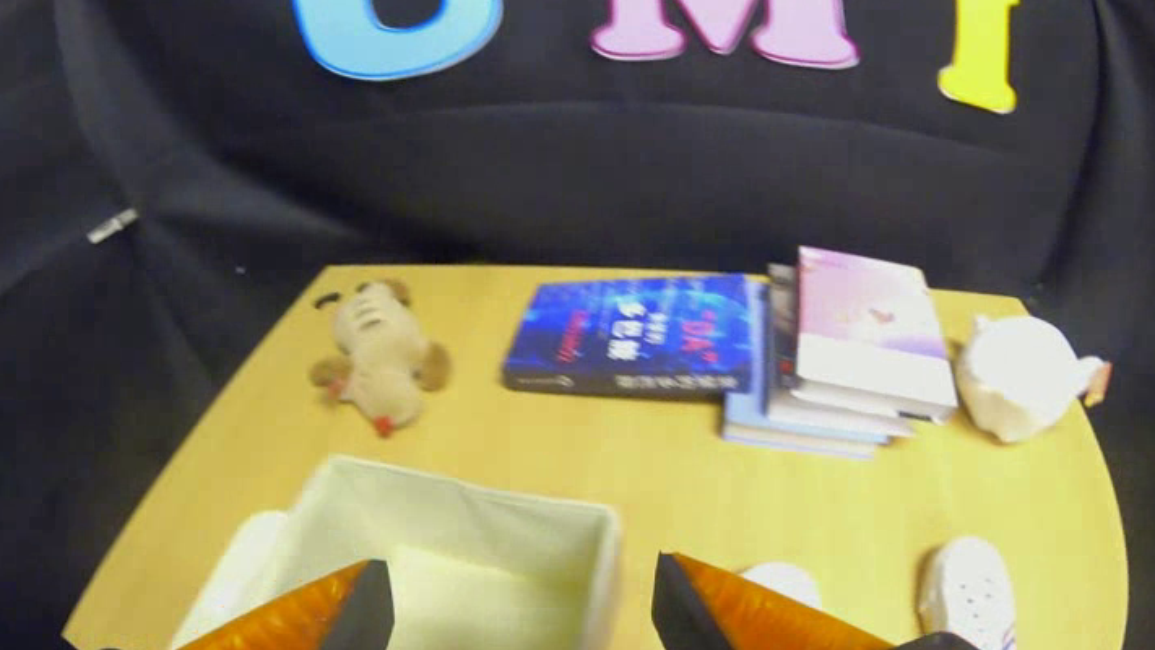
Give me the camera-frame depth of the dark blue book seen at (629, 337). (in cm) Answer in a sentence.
Looking through the camera, the dark blue book seen at (629, 337) is about 55.8 centimetres away.
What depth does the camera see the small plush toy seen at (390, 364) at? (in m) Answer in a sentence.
The range from the camera to the small plush toy seen at (390, 364) is 0.582 metres.
